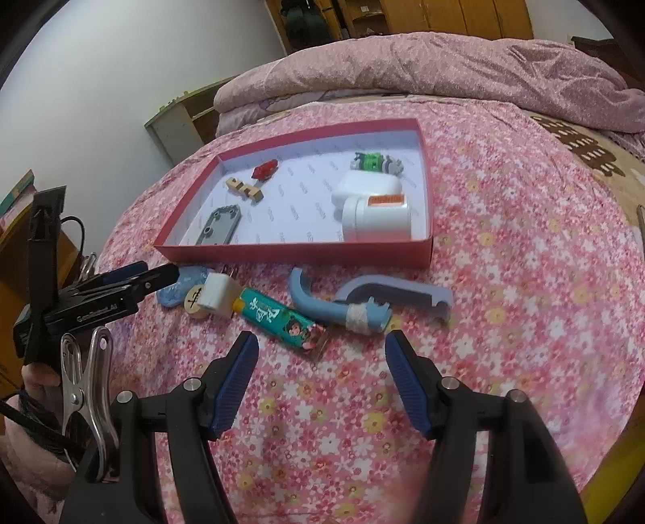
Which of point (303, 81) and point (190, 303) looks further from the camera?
point (303, 81)

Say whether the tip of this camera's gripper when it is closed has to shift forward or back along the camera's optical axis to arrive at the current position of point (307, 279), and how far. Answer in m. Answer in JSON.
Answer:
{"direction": "forward", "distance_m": 0.047}

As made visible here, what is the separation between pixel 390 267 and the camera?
0.168 m

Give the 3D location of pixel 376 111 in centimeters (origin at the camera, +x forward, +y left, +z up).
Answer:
(38.8, -10.0, 29.8)

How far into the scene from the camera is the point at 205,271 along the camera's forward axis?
21.5 cm

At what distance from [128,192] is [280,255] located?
158.4cm

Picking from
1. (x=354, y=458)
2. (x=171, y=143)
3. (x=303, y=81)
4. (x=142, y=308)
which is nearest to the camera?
(x=354, y=458)

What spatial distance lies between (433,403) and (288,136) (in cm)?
30.8

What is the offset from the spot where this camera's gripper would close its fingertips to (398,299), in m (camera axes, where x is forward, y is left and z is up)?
(0.021, -0.046, 0.019)

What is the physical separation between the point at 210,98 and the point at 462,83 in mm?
1507

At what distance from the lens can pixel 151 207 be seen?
344 millimetres

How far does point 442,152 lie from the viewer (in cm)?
22.1

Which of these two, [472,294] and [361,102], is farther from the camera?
[361,102]

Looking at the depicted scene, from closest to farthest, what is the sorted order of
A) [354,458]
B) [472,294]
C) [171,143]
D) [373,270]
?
[354,458]
[472,294]
[373,270]
[171,143]

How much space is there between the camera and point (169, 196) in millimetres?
376

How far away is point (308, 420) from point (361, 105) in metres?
0.549

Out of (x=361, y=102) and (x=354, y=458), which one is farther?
(x=361, y=102)

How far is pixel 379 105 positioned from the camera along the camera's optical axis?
1.340 ft

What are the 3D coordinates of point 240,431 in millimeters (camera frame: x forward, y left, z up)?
(137, 57, -110)

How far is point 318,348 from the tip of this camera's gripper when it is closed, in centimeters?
2.5

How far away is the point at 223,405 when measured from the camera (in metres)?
0.070

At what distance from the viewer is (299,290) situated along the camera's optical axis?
161mm

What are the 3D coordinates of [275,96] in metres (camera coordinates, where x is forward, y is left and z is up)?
(0.687, 0.162, 0.595)

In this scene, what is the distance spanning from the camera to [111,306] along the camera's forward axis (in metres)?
0.124

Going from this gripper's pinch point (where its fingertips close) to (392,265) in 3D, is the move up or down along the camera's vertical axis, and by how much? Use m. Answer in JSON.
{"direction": "up", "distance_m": 0.040}

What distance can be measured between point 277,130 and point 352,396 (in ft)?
1.566

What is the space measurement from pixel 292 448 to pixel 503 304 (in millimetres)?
160
